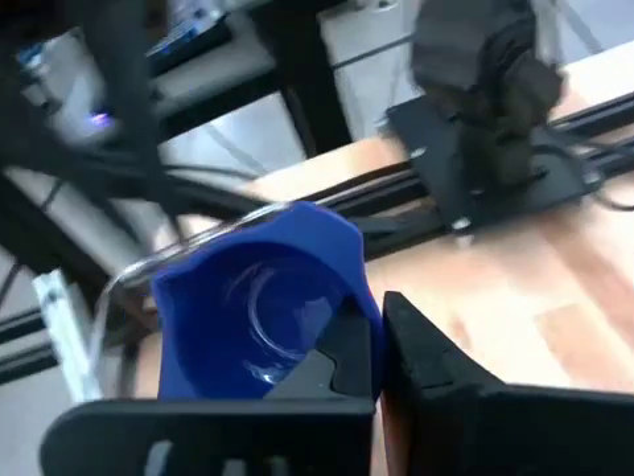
(1) I'd like the distance from the camera to the surface at (41,212). I need it in cm. Format: JSON
Solution: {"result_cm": 31.6}
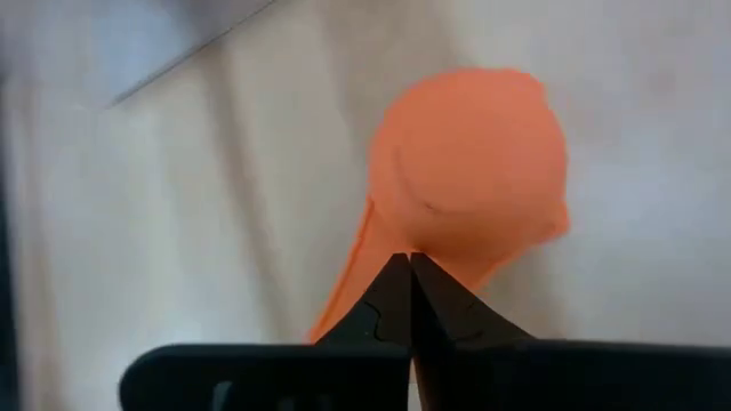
(2) I'd like the distance from the camera to the surface at (311,142). I need it in cm. Format: JSON
Solution: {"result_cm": 14.5}
